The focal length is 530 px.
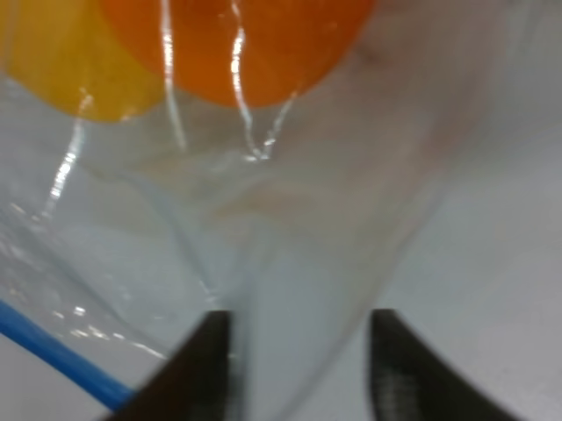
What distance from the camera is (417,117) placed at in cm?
15.0

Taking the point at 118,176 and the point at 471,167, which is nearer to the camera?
the point at 471,167

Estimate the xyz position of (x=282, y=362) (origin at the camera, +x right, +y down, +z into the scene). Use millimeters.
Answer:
(1, 52, 185)

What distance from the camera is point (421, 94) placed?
0.148 metres

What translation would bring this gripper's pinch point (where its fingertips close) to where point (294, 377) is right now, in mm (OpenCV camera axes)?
(1, 26, 63)

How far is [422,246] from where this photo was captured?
14.9cm

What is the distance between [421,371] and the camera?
0.341 ft

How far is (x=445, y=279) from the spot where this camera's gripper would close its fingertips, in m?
0.051

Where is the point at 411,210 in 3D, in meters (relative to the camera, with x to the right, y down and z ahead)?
(0.038, -0.001, 0.153)

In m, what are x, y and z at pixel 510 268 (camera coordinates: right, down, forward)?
(0.059, 0.014, 0.135)

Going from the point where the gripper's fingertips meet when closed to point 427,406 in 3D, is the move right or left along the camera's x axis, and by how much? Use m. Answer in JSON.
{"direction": "right", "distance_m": 0.025}

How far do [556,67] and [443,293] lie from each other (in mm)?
64

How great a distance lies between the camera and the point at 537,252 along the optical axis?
13.0 cm

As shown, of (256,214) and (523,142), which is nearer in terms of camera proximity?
(523,142)

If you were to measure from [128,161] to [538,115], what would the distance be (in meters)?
0.139

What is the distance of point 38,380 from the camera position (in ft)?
0.784

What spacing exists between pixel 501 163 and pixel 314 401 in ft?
0.317

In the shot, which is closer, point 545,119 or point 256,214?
point 545,119

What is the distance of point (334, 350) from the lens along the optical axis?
0.568 feet

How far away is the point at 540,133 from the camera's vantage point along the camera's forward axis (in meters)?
0.127

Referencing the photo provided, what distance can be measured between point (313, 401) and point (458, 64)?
0.373ft

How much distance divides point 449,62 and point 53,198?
0.164m

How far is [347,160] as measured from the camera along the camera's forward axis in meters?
0.163

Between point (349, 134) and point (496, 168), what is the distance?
44 millimetres
